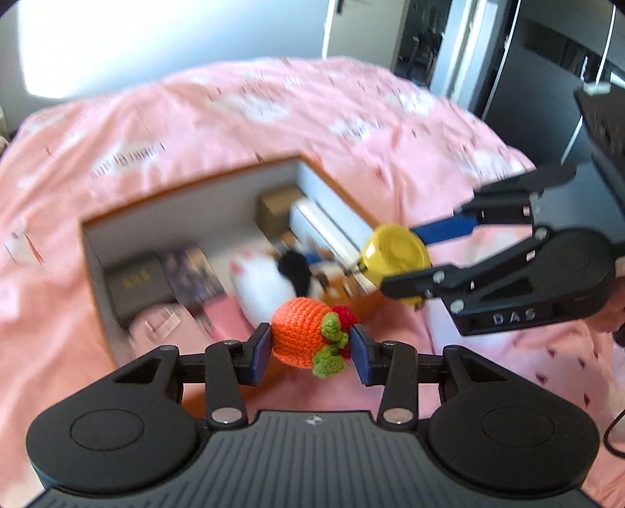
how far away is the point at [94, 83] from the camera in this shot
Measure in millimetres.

Estimated at 1161 mm.

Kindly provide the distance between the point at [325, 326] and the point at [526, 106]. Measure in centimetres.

Approximately 213.1 cm.

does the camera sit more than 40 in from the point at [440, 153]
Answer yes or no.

No.

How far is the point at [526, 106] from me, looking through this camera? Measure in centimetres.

Its depth is about 133.9 cm.

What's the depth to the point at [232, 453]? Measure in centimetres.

Depth: 4.8 cm.

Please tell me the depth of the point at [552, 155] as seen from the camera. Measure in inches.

Its depth is about 51.9 in.

